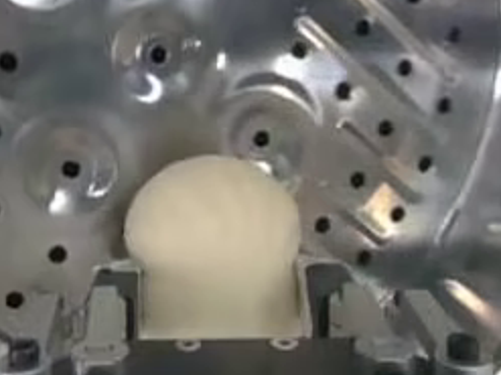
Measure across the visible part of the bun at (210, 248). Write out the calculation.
Physical size ≈ 6.0 cm
Endpoints: (129, 256), (301, 241)
Size in the image = √((301 − 129)² + (256 − 241)²) = 173 px
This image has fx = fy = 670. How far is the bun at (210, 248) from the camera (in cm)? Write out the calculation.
Distance from the camera = focal length × physical size ÷ size in the image = 670 × 6.0 ÷ 173 = 23.2 cm
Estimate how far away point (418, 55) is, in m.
0.26
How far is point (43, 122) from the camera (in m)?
0.23
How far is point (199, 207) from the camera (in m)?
0.23
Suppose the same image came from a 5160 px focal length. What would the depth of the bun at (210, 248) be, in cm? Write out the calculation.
Distance from the camera = focal length × physical size ÷ size in the image = 5160 × 6.0 ÷ 173 = 179.0 cm
